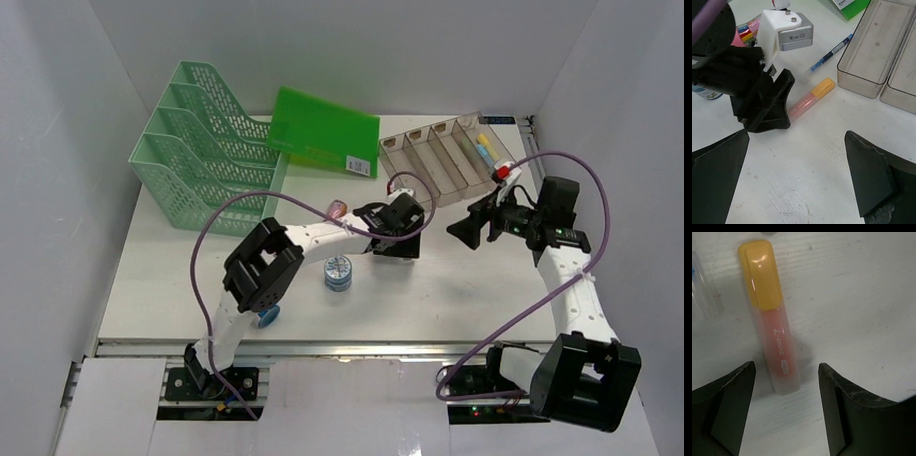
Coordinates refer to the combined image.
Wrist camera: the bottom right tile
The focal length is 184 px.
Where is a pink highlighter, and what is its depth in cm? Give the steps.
Position in the image: (773, 321)
Edge pixels: (753, 321), (786, 313)
Size in the image = sqrt((786 - 753)**2 + (321 - 313)**2) = 34 px
Real size ~ 2.6 cm
Depth = focal length * real size / size in the image = 184 * 2.6 / 34 = 14.1 cm
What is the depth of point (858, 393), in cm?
8.3
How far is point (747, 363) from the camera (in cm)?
14.0
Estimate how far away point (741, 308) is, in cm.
13.7
